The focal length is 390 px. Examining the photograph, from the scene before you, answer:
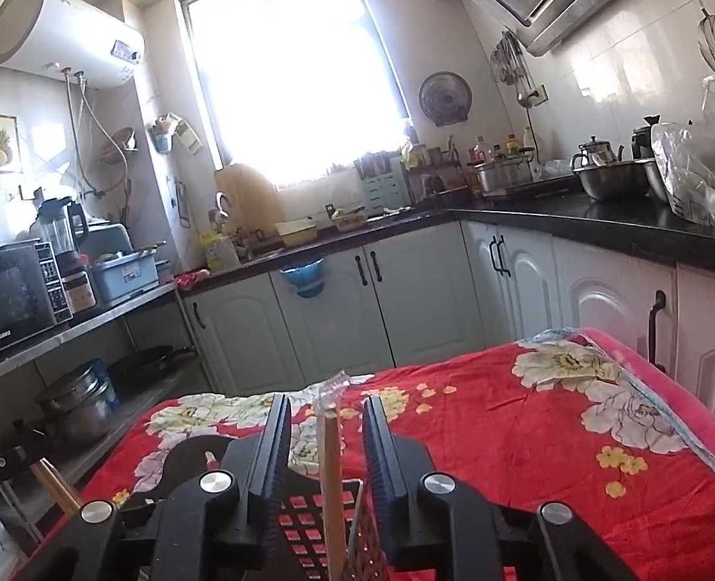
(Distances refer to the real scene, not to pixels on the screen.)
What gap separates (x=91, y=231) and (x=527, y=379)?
1.612 m

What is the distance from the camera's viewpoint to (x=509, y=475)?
11.88 inches

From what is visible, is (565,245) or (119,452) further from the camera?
(565,245)

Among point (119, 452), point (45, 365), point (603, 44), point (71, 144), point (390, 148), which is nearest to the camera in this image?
point (119, 452)

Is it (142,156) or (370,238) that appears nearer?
(370,238)

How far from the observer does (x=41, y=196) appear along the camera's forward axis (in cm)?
124.4

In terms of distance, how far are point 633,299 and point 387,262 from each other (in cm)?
115.6

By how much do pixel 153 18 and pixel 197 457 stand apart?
9.369ft

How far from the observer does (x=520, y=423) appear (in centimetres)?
37.0

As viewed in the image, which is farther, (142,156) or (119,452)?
(142,156)

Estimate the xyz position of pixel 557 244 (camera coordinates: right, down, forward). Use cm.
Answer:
(40.7, -9.6, 72.0)

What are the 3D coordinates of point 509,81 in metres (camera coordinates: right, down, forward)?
(0.792, -1.071, 1.702)

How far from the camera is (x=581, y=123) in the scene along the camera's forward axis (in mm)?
1261

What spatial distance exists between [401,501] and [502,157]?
1546mm

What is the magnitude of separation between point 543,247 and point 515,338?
487 mm

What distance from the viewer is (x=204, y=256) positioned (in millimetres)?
2110

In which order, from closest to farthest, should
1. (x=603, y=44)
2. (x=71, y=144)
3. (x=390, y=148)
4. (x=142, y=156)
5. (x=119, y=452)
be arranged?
(x=119, y=452), (x=603, y=44), (x=71, y=144), (x=142, y=156), (x=390, y=148)

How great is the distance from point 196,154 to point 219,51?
28.79 inches

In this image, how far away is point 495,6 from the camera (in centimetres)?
119.2

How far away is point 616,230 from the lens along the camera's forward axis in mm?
452

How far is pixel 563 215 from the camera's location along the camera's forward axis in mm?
617

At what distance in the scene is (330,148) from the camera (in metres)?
2.110

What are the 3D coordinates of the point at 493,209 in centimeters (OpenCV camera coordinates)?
(39.0, -23.3, 106.4)
